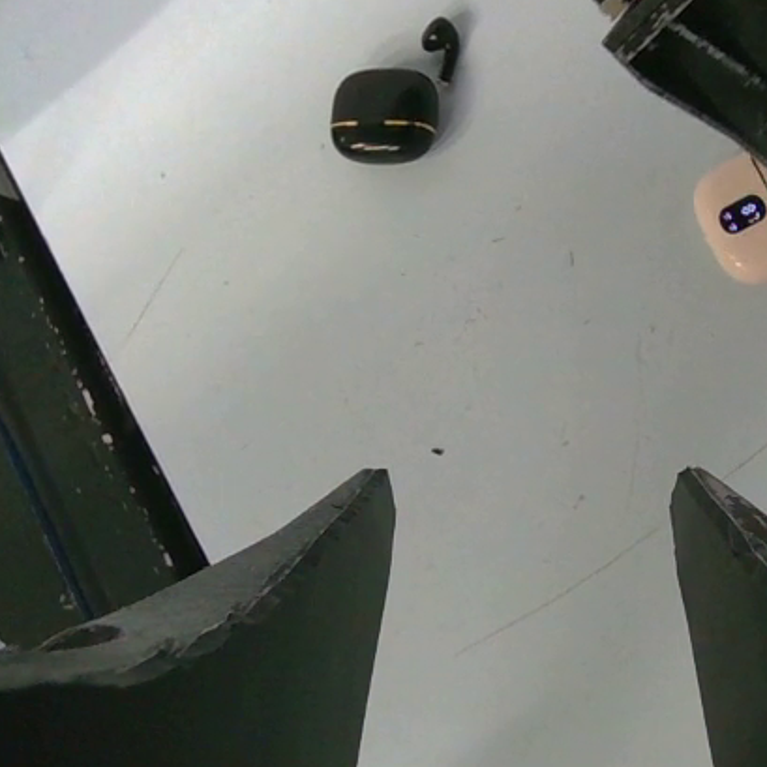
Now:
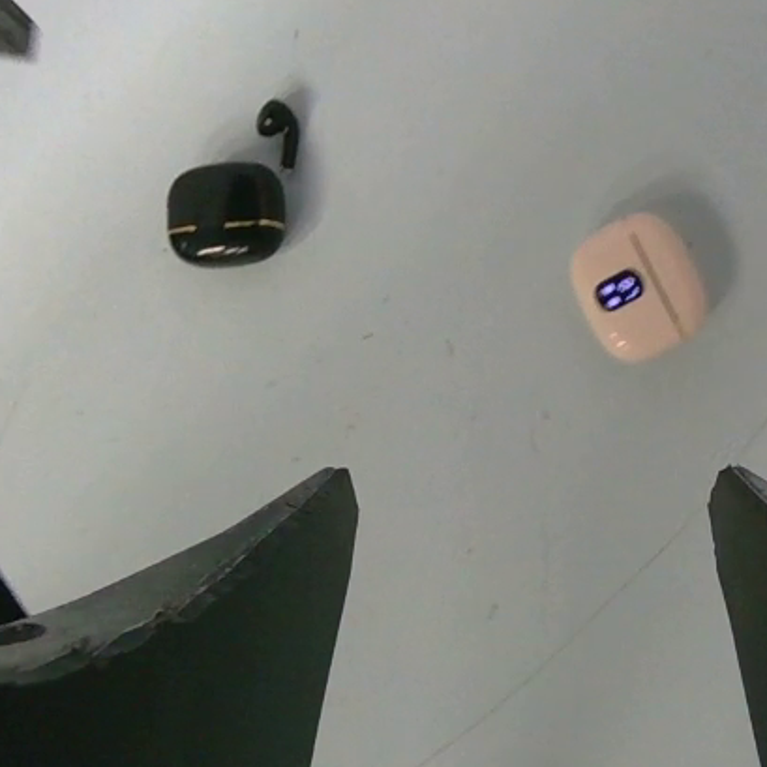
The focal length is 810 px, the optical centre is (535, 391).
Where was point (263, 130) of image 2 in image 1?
[427, 44]
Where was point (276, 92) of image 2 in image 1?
[443, 12]
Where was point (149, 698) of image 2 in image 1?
on the gripper
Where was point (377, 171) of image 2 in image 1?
[527, 90]
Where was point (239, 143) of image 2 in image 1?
[404, 54]
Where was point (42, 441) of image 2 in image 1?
[189, 304]
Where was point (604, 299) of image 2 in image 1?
[726, 222]
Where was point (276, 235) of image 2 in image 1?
[427, 138]
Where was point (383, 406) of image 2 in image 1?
[504, 302]
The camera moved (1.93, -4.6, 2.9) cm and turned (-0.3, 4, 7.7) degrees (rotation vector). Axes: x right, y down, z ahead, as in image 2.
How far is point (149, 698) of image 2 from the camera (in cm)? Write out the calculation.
Match in image 1: it moves with the camera, so can't triangulate
Depth ≈ 7.1 cm
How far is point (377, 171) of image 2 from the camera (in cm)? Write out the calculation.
Match in image 1: (527, 90)
Lens distortion: small
With the camera's turn undone = (527, 90) rotated by (0.3, -4, -7.7) degrees = (430, 91)
Shift in y = 91 - 171 = -80 px
Pixels from centre = 91 - 391 = -300 px
Depth = (focal length × move down - pixels from centre × move ahead) / shift = (810 × (-4.6) - (-300) × 2.9) / (-80) = (-3726 - (-870)) / (-80) = -2856 / (-80) = 35.7 cm
